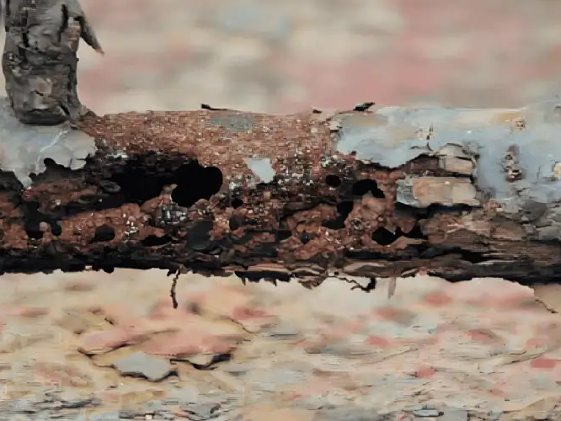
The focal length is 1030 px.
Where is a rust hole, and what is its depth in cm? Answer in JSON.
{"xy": [195, 183], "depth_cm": 28.3}
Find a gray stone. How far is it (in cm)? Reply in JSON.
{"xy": [145, 366], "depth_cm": 40.0}
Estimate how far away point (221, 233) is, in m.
0.276
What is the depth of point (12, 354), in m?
0.408
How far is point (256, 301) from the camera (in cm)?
41.9
